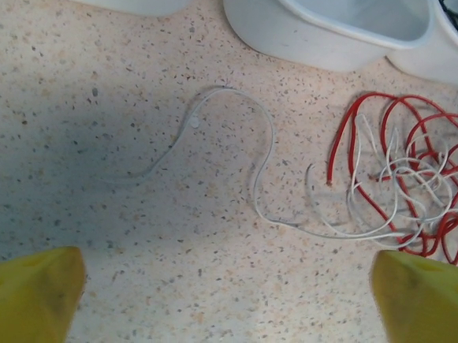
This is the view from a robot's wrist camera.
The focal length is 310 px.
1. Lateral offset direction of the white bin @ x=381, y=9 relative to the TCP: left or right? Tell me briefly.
Measured against the claw, the white bin @ x=381, y=9 lies right.
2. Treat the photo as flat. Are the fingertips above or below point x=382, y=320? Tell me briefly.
In the photo, the fingertips are above point x=382, y=320.
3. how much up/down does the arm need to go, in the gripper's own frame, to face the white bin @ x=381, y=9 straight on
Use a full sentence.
In the gripper's frame, the white bin @ x=381, y=9 sits relative to its pointing line, up or down, at 2.5 in up.
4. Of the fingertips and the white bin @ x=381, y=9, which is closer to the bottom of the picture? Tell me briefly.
The fingertips are closer to the bottom edge than the white bin @ x=381, y=9.
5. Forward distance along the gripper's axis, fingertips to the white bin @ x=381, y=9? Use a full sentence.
In the pointing direction, the distance still to close between the jaws and the white bin @ x=381, y=9 is 9.2 in.
